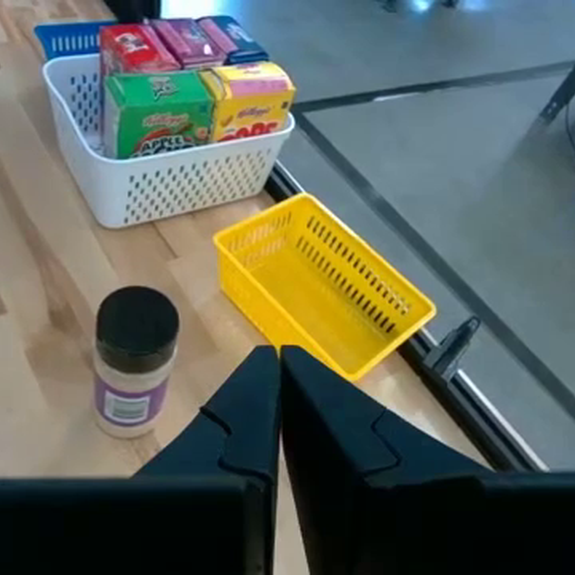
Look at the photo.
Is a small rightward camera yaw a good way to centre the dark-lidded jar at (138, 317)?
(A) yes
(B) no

(B)

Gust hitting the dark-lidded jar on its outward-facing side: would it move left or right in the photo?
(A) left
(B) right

(B)

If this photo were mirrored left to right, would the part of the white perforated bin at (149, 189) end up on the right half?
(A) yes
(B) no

(A)

